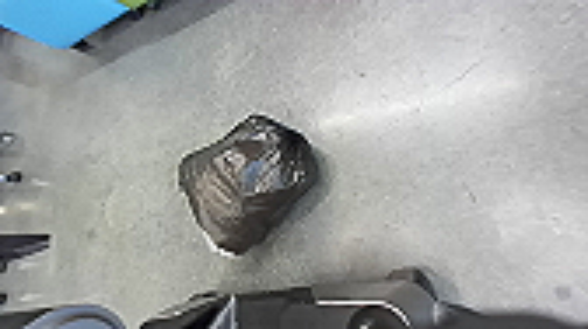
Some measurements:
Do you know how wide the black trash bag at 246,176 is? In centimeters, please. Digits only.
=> 33.3
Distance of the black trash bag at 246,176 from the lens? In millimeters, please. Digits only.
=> 736
